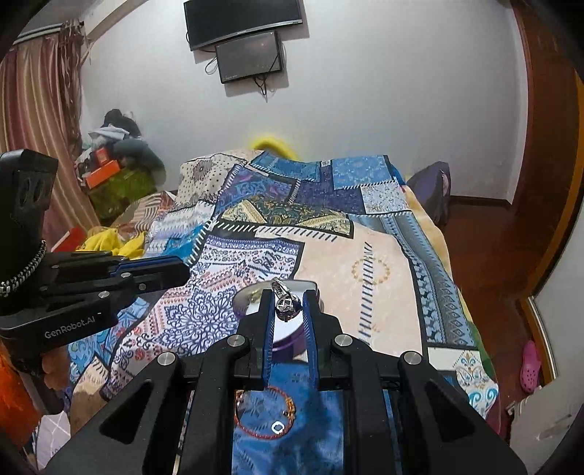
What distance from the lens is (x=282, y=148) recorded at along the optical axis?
4.556ft

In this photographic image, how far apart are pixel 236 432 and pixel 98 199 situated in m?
1.868

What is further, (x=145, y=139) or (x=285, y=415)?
(x=145, y=139)

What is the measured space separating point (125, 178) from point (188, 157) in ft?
1.706

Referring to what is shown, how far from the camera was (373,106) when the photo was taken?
112.8 centimetres

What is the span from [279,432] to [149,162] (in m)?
1.868

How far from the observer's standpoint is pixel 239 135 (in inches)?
54.52

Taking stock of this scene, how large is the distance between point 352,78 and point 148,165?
5.234 ft

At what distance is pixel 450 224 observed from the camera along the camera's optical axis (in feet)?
4.083

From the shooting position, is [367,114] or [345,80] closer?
[345,80]

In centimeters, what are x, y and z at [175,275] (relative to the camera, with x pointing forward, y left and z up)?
(14.3, 7.5, -2.4)

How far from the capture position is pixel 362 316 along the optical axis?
23.4 cm

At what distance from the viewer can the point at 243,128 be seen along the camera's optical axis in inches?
53.24

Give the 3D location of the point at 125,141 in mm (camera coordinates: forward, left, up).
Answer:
(1254, 1190, 748)

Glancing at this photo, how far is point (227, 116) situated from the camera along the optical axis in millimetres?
1309

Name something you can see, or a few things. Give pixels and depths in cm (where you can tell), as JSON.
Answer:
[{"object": "dark stone", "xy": [285, 304], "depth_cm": 12.3}, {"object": "bedspread", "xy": [365, 278], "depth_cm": 28.0}, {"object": "small silver ring", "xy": [277, 426]}, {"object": "red string bracelet", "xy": [265, 413]}]

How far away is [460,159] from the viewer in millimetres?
1184

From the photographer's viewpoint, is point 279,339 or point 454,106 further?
point 454,106
